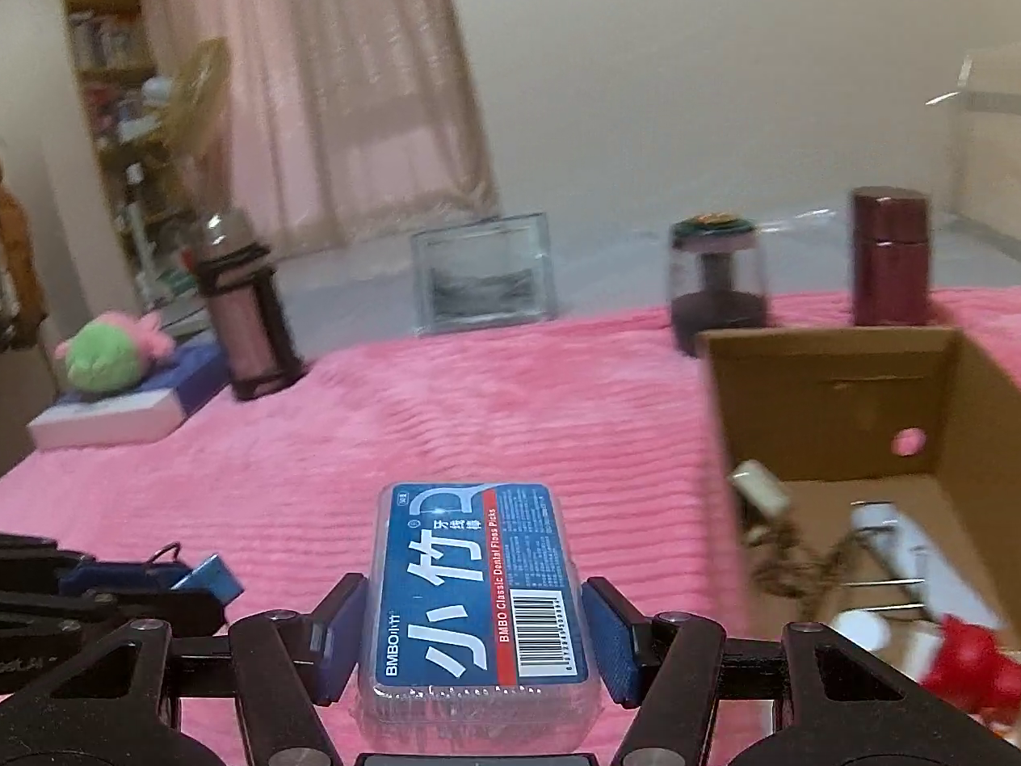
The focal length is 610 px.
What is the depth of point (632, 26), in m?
1.112
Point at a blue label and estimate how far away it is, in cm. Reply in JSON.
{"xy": [478, 597], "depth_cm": 13.3}
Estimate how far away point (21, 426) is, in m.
1.508
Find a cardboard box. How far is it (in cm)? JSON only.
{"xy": [842, 387], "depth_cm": 38.2}
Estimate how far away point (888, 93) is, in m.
1.025
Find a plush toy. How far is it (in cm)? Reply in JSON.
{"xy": [107, 363], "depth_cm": 85.4}
